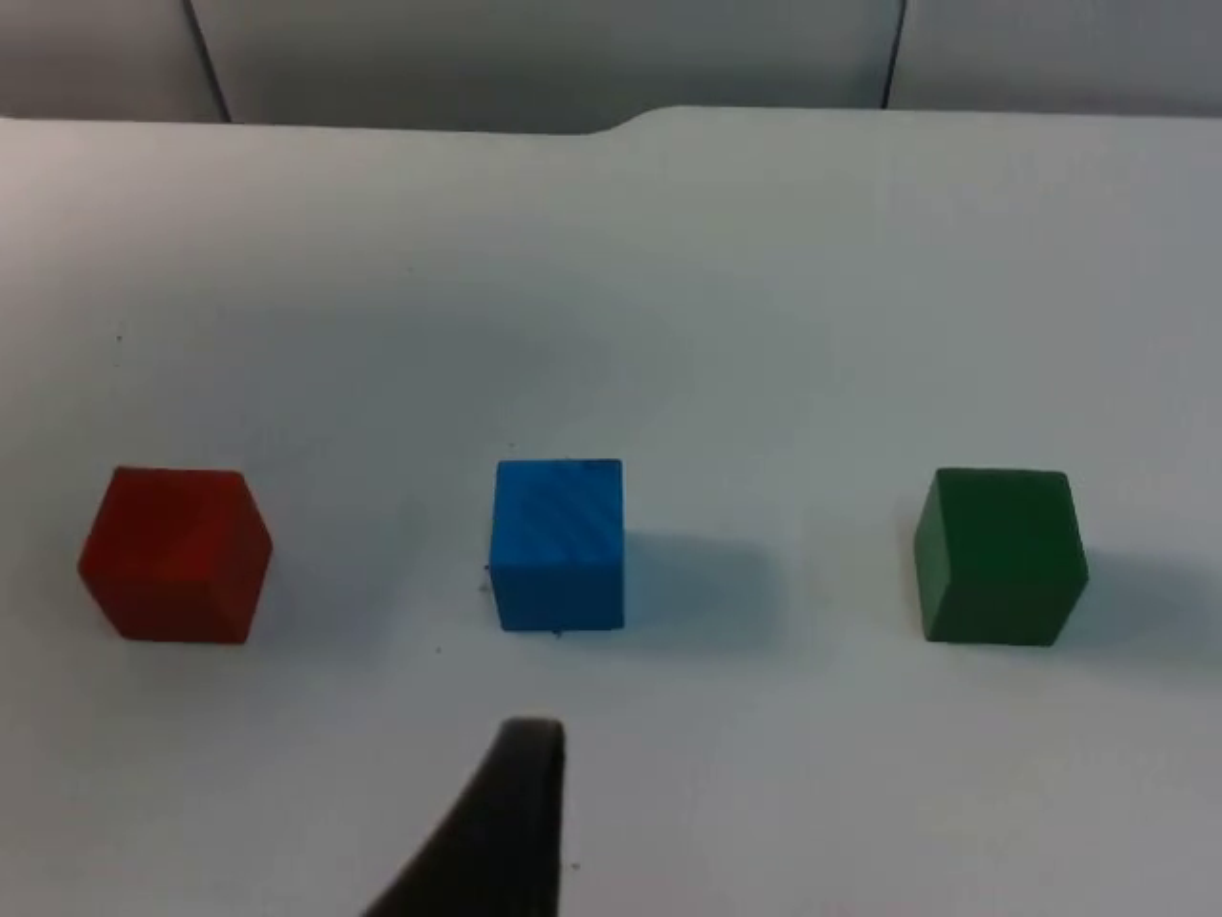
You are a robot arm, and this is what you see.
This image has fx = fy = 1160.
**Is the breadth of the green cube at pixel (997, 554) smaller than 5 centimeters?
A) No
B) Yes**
A

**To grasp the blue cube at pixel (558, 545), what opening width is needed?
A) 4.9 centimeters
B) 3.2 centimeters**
A

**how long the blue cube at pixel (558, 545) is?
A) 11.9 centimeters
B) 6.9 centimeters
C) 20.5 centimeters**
B

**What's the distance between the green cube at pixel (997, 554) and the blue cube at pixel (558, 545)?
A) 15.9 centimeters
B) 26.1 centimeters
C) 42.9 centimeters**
A

